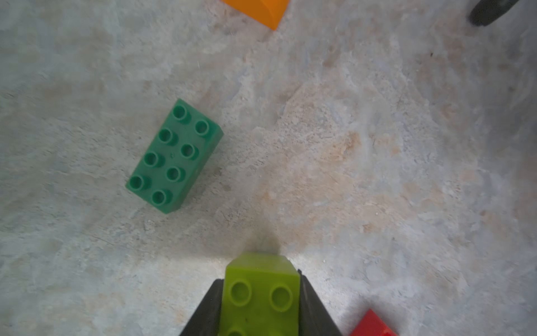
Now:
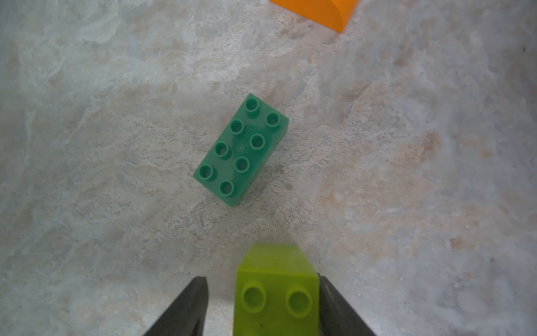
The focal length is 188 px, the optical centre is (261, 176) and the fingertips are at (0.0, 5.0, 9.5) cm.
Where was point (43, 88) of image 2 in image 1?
out of view
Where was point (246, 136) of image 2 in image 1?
[177, 144]
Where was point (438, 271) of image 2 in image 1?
[352, 252]
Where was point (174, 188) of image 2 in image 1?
[112, 196]
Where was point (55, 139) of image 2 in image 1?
out of view
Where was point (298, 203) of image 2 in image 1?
[236, 202]
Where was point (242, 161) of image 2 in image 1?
[173, 170]
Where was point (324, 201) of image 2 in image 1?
[260, 199]
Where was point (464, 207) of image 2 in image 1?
[375, 197]
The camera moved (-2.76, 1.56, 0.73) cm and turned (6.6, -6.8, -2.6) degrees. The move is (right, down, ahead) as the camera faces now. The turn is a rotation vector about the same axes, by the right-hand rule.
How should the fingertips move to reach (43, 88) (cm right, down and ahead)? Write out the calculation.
Match in image 1: out of view, so can't triangulate
Estimated depth ≈ 14.8 cm
Right of the camera ≈ -17.2 cm
Down from the camera ≈ -6.6 cm
From the fingertips = (right, down, depth) - fingertips = (-17.2, -6.6, 14.8) - (0.0, 5.0, 9.5) = (-17.2, -11.6, 5.3) cm
Would closing now pinch that exact spot? no
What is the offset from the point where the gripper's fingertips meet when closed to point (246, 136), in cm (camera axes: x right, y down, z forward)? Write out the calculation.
Match in image 1: (177, 144)
Lens distortion: small
Without the rotation = (177, 144) rotated by (-6.6, 6.8, 2.6) degrees = (204, 164)
Shift in x = 204 - 246 = -42 px
Pixels from centre = 204 - 261 = -57 px
Depth = (focal length × move right - pixels from centre × move ahead) / shift = (188 × (-2.76) - (-57) × 0.73) / (-42) = (-518.88 - (-41.61)) / (-42) = -477.27 / (-42) = 11.4 cm
Right of the camera = (x - centre x) × depth / focal length = (246 - 261) × 11.4 / 188 = -0.9 cm
Down from the camera = (y - centre y) × depth / focal length = (136 - 176) × 11.4 / 188 = -2.4 cm
From the fingertips = (right, down, depth) - fingertips = (-0.9, -2.4, 11.4) - (0.0, 5.0, 9.5) = (-0.9, -7.4, 1.9) cm
Would closing now pinch that exact spot? no
